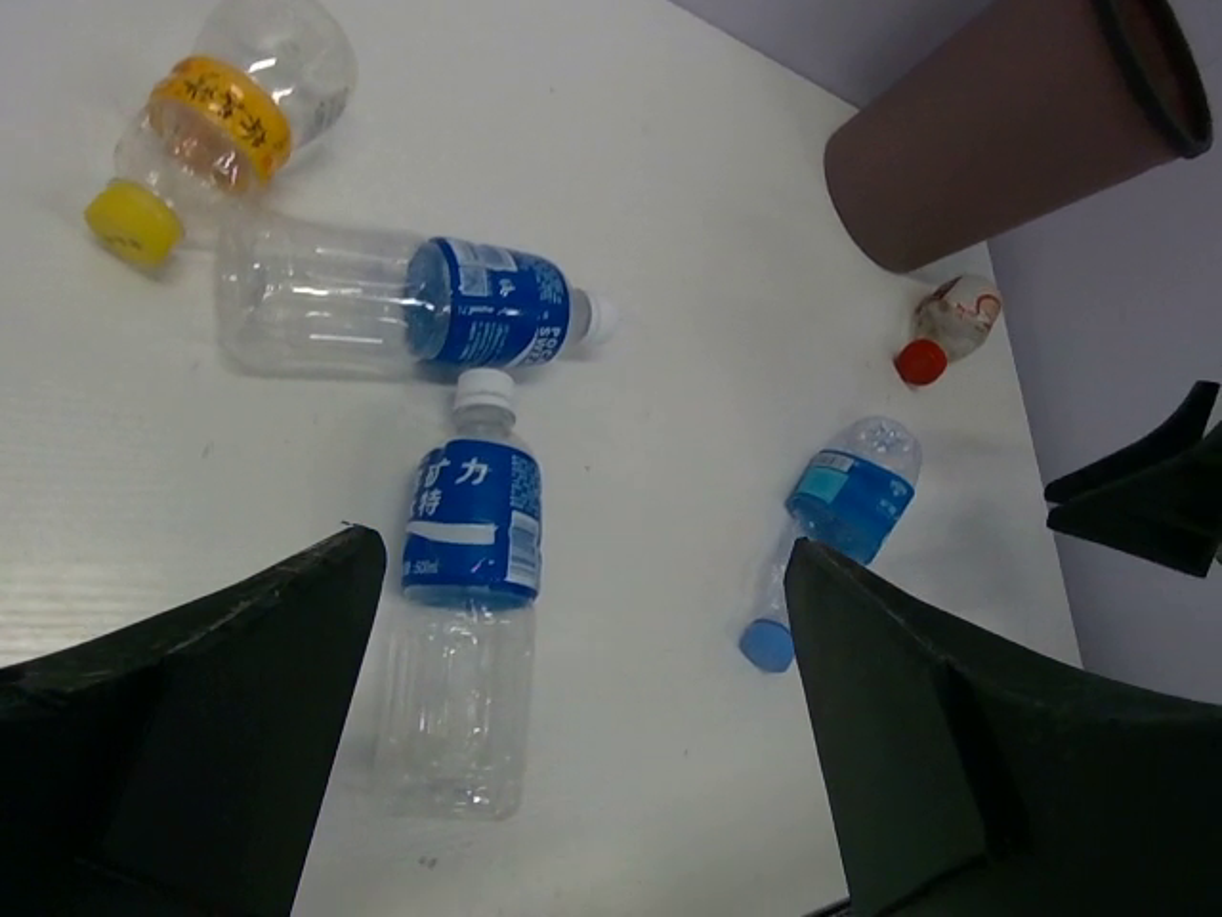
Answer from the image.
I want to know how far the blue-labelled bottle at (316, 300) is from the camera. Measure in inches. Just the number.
14.8
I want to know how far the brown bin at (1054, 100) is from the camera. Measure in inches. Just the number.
21.2
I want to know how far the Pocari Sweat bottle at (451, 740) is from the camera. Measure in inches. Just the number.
14.3
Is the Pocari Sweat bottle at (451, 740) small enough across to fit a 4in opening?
yep
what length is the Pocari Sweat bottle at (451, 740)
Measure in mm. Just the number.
218
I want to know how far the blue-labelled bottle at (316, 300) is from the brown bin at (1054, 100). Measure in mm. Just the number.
530
